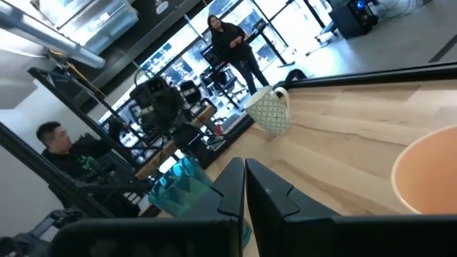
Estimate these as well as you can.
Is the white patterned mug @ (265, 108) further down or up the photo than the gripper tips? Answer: up
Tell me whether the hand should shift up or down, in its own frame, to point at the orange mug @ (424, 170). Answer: down
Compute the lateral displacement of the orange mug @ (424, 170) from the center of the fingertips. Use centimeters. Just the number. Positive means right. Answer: 13.5
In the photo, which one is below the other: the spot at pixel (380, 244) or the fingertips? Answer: the spot at pixel (380, 244)
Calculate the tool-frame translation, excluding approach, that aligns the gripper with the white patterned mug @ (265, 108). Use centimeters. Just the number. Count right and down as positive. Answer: (7.8, 9.3)
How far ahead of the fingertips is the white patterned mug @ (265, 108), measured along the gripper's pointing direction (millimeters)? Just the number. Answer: 432
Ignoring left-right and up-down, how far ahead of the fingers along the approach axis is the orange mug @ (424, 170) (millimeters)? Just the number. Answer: 54
